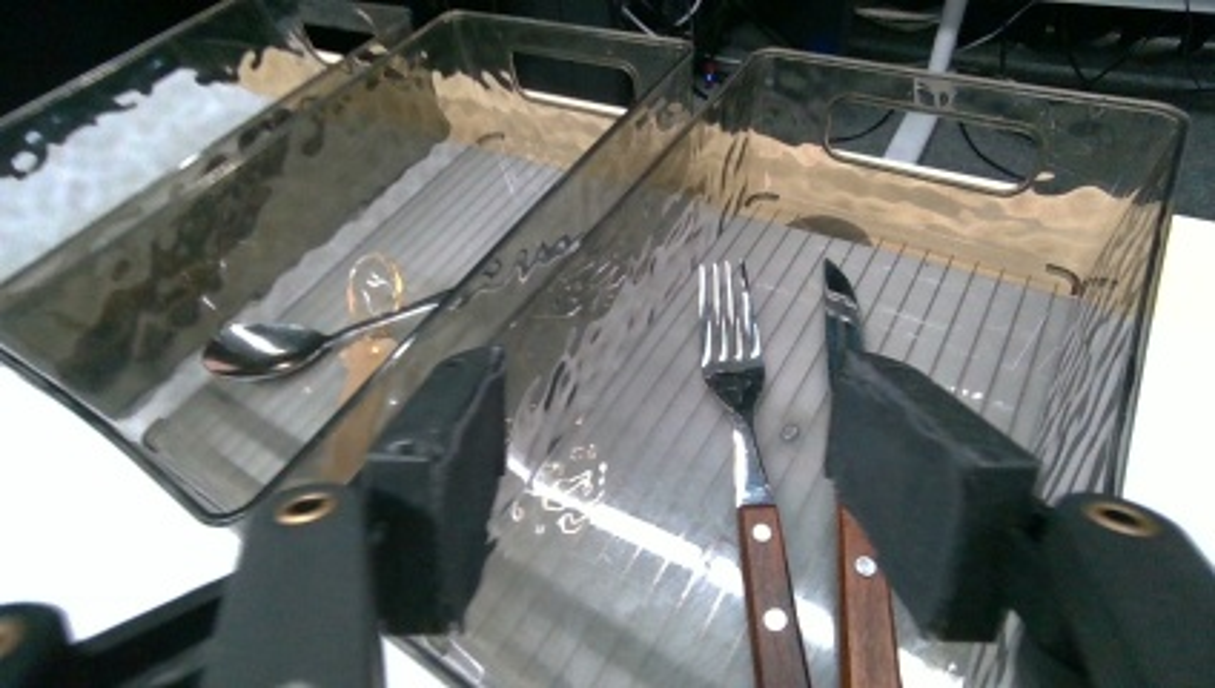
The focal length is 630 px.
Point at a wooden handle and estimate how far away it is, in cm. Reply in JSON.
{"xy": [778, 652], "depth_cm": 18.0}
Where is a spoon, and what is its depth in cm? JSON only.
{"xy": [265, 351], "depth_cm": 27.8}
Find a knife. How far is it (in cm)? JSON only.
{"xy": [866, 620], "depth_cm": 18.0}
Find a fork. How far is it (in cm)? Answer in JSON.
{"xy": [732, 351], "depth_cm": 25.6}
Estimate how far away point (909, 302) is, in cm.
26.4
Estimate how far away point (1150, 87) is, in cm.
129.8
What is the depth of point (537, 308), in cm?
19.3
